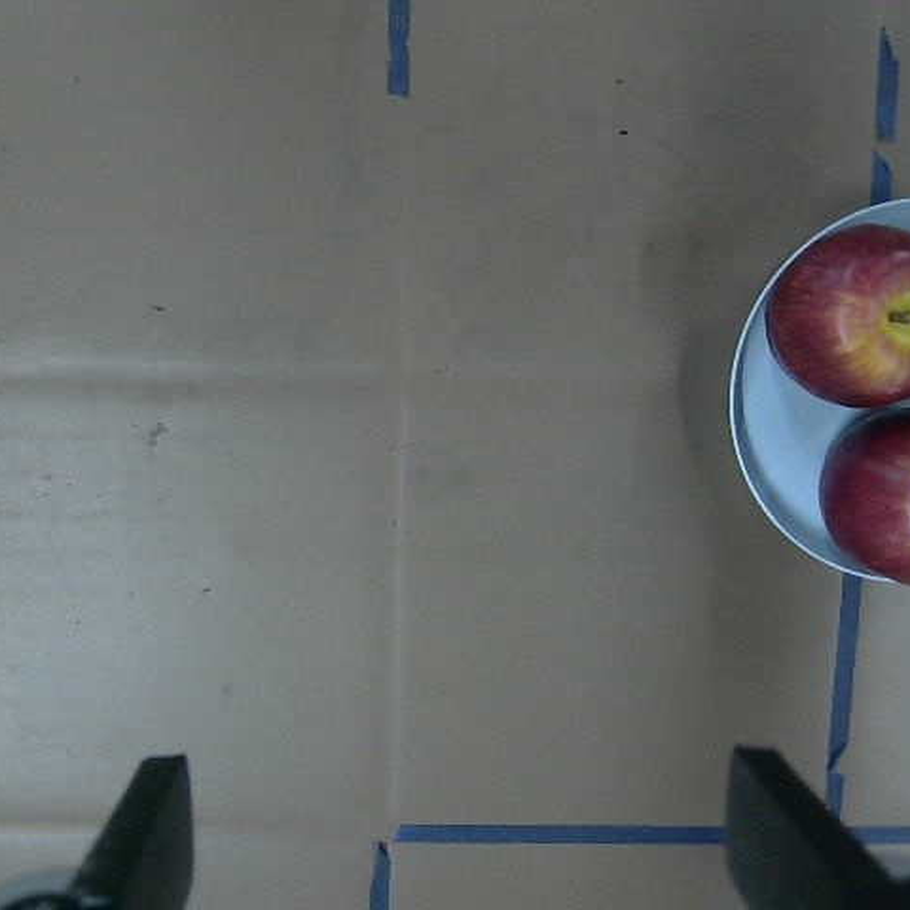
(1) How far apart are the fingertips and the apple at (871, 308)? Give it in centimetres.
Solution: 29.6 cm.
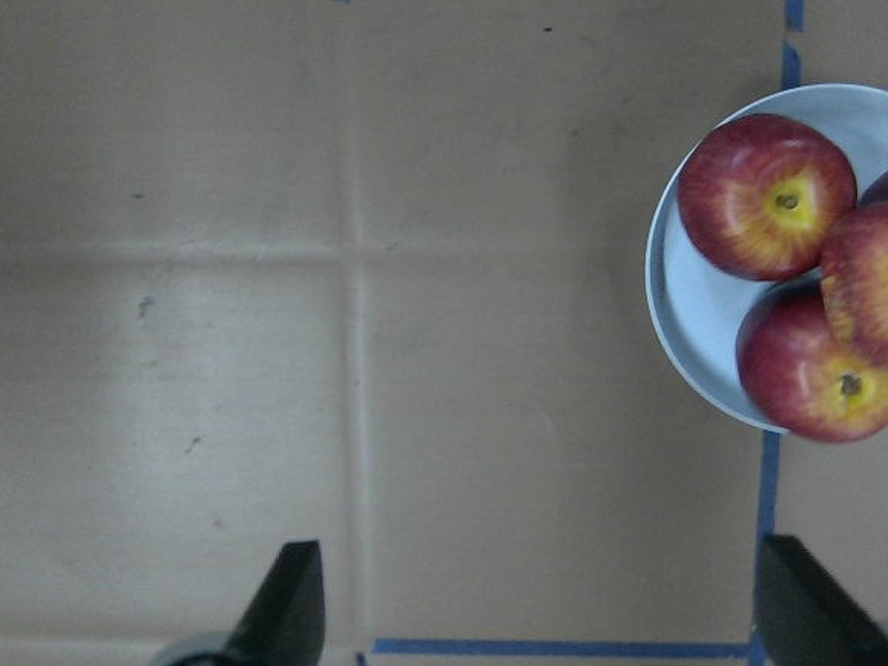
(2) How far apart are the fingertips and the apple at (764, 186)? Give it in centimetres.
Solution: 21.2 cm.
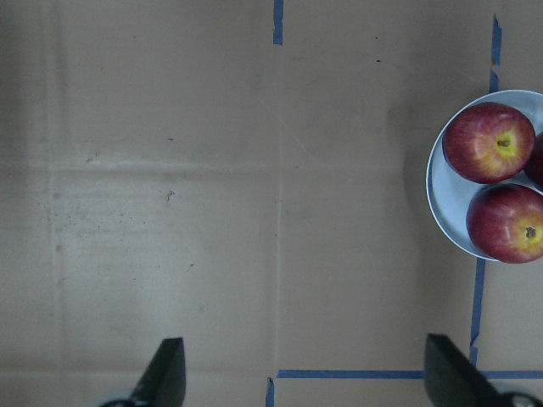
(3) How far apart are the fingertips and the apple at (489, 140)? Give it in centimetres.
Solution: 29.6 cm.
